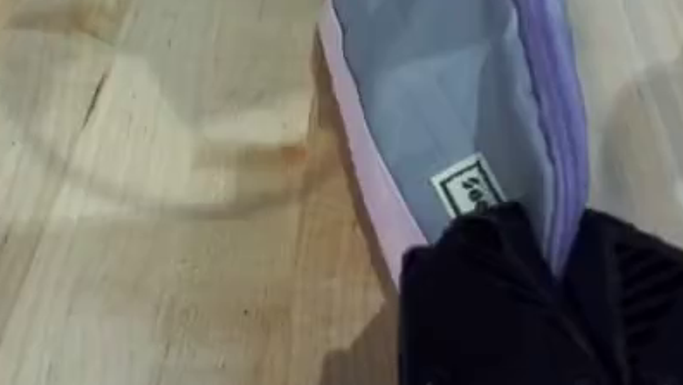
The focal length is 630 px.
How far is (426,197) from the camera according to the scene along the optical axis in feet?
0.697

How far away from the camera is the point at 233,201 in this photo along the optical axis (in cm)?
25.7

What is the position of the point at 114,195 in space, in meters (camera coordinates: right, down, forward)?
(-0.087, 0.001, 0.249)

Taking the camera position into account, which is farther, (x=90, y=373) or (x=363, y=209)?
(x=363, y=209)

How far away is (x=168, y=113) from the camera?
0.901ft

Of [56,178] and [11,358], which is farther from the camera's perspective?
[56,178]

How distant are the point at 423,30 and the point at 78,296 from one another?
0.152 meters

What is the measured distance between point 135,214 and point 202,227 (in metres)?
0.025

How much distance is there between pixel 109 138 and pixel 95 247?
1.96 inches

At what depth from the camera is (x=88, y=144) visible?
0.850 feet

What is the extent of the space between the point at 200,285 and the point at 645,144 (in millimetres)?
235

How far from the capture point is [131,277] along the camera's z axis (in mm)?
232

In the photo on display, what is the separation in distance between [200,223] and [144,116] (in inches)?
2.26

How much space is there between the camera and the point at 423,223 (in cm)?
21.2

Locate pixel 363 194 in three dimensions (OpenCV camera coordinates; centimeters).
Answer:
(0.9, 0.1, 25.1)

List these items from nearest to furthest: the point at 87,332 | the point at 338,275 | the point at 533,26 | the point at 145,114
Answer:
the point at 533,26 < the point at 87,332 < the point at 338,275 < the point at 145,114

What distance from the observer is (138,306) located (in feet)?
0.744

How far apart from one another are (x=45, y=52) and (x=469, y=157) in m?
0.192

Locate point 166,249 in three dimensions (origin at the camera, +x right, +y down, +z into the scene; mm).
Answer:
(-65, 21, 240)

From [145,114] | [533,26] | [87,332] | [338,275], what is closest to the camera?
[533,26]

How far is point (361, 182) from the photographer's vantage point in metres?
0.251

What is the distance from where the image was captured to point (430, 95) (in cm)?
21.8

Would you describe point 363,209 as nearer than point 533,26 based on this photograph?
No
